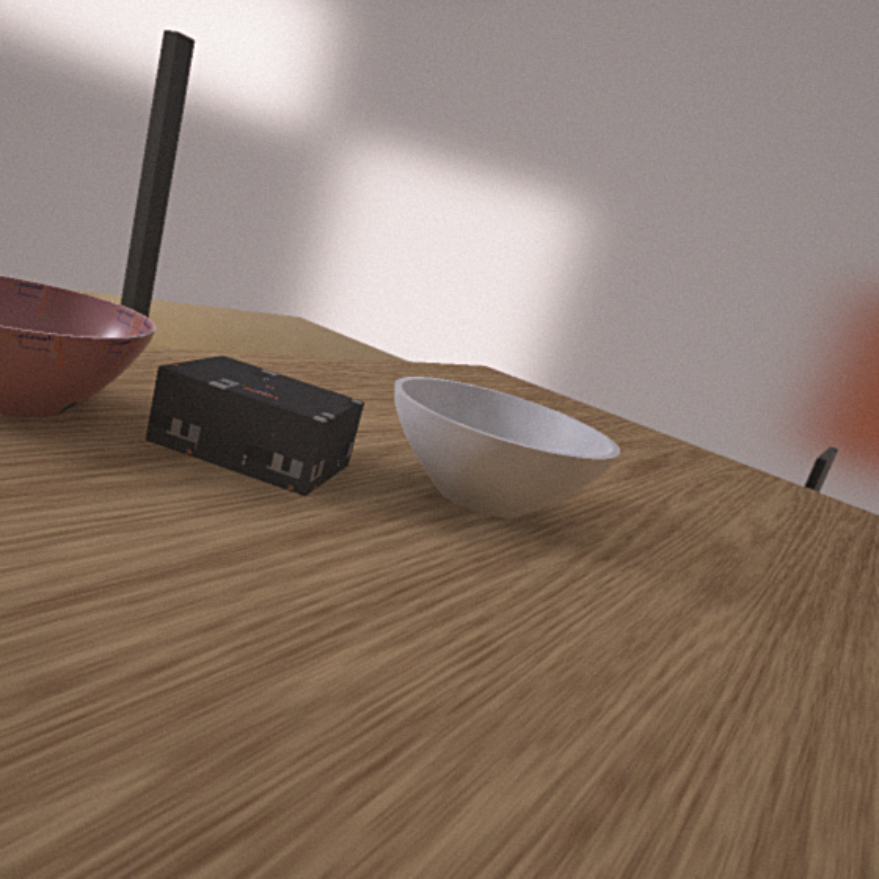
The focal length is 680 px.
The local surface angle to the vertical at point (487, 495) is 44 degrees.
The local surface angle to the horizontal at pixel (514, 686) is 0 degrees.
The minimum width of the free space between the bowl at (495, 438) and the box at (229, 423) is 2 centimetres.
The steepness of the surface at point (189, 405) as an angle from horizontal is 90 degrees.
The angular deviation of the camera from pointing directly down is 75 degrees.
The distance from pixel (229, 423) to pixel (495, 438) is 14 centimetres.
